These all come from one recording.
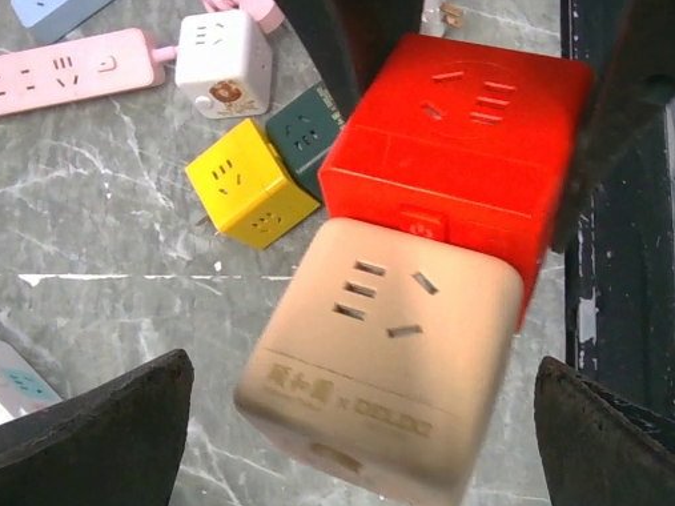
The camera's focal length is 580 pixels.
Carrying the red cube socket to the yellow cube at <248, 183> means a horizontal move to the left in the frame.
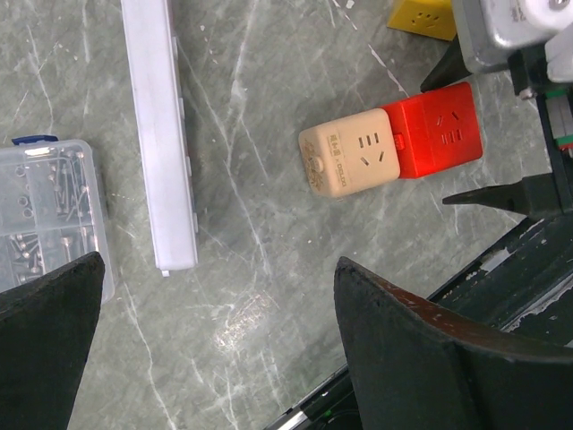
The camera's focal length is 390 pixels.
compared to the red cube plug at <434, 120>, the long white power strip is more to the left in this shot.
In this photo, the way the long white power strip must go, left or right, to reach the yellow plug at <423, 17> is right.
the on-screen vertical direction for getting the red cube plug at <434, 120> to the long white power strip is up
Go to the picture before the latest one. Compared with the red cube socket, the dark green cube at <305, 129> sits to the left in the photo.
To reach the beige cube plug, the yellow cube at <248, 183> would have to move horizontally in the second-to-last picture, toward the right.
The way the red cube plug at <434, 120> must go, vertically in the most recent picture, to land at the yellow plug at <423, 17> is up.
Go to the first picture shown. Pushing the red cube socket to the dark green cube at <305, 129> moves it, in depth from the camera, farther
